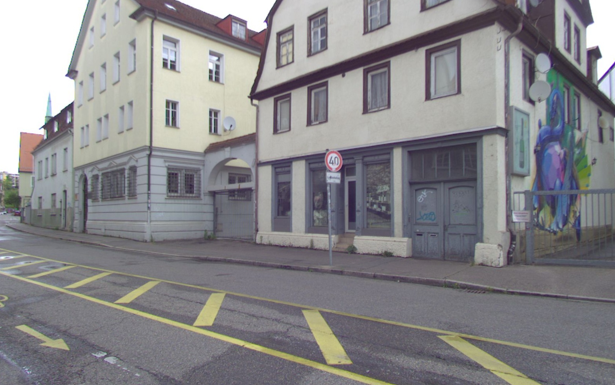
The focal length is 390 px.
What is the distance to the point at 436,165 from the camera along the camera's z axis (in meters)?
14.5

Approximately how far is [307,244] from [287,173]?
3158 millimetres

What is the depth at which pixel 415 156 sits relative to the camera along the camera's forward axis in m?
13.3

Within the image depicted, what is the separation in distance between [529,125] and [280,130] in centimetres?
913

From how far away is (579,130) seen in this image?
666 inches

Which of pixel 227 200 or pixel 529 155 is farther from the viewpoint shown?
pixel 227 200

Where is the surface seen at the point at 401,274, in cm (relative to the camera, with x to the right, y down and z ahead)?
(224, 193, 957)

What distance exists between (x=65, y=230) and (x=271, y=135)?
19.5 meters

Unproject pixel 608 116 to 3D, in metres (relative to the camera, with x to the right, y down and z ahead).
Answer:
(15.14, -3.72, 21.17)

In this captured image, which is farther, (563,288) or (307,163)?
(307,163)

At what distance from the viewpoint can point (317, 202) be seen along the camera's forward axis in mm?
15489

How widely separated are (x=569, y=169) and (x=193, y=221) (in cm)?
1671

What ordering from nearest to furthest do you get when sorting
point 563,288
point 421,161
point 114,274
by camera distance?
point 563,288 → point 114,274 → point 421,161

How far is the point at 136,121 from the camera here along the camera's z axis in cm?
1909

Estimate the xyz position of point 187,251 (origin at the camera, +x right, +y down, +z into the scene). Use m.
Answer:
(-4.87, 2.30, 15.38)

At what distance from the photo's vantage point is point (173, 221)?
19.4 meters

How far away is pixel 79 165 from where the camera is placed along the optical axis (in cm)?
2537

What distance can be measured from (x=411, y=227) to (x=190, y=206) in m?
12.0

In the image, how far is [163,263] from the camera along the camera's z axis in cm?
1223

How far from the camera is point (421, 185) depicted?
12579mm

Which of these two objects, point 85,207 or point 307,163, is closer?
point 307,163

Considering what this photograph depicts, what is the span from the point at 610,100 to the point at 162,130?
855 inches

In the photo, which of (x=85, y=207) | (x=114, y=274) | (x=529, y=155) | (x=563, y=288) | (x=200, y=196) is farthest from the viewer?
(x=85, y=207)
